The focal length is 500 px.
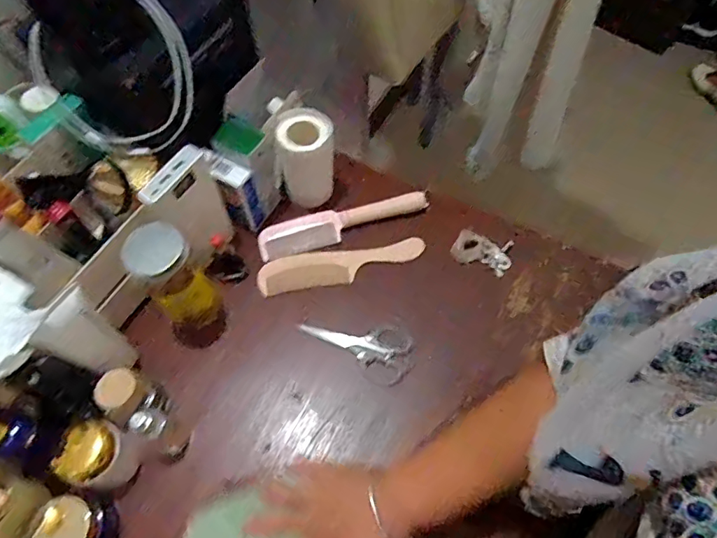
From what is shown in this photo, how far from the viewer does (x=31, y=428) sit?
1.469ft

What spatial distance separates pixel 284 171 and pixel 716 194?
25.98 inches

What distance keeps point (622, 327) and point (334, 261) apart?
374 mm

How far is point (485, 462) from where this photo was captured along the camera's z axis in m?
0.407

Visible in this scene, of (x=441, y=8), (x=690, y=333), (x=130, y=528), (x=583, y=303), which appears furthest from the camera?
(x=441, y=8)

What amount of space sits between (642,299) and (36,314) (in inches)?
18.02

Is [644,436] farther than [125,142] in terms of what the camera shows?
No

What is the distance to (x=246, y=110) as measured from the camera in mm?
581

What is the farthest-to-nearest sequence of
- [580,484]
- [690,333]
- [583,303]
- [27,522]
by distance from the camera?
[583,303] > [27,522] > [580,484] > [690,333]

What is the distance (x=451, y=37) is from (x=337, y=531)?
2.316 ft

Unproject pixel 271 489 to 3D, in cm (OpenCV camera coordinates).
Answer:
(-8.4, 21.4, 48.7)

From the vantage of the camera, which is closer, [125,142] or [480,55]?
[125,142]

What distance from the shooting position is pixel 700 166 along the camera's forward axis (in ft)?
2.432

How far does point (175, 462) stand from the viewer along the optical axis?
20.38 inches

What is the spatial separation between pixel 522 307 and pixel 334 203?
0.273 metres

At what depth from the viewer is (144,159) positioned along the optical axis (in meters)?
0.544

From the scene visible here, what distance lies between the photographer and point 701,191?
2.563 feet

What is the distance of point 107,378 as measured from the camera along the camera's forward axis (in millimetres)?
494

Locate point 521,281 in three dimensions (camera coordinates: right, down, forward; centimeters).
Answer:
(19.8, 1.5, 60.8)

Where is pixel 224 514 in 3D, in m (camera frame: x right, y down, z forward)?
(-0.129, 0.235, 0.480)

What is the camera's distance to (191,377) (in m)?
0.568

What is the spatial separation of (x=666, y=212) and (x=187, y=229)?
768 mm

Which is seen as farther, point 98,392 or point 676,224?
point 676,224
